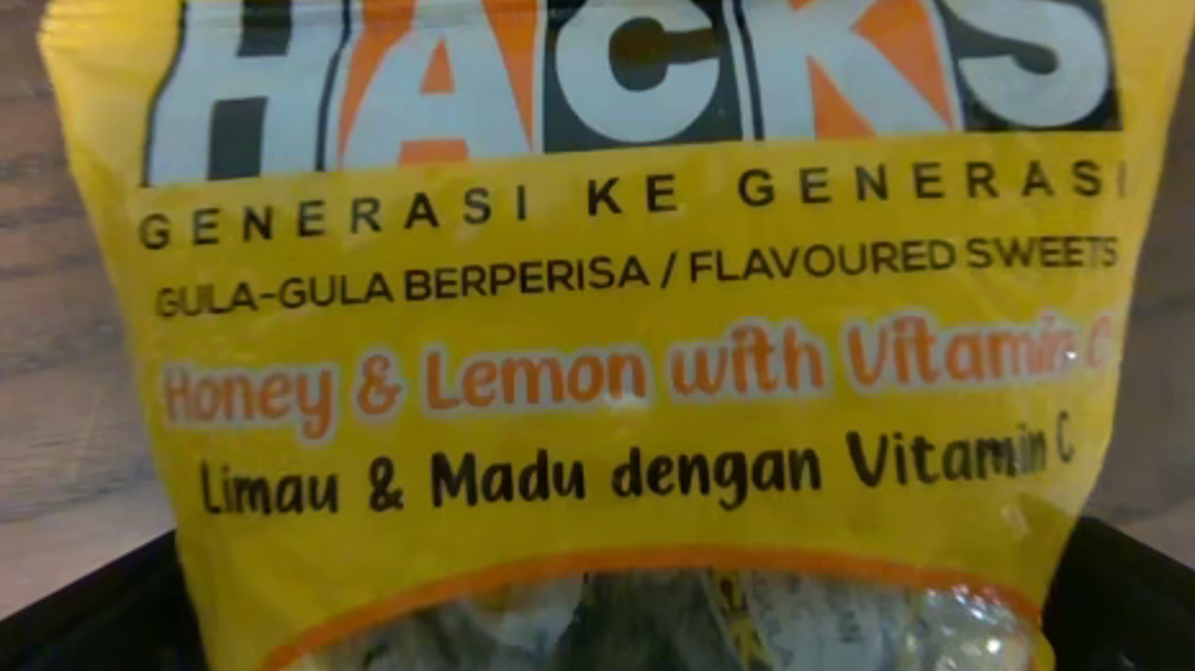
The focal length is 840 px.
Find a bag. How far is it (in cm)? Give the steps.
Pixel: (615, 134)
Edges: (116, 285), (1129, 285)
Span in pixels = 1129 - 116 = 1013 px
True span ≈ 9.0 cm
Depth = focal length × true span / span in pixels = 840 × 9.0 / 1013 = 7.5 cm
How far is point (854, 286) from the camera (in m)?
0.070
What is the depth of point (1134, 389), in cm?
10.1
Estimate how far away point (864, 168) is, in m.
0.071
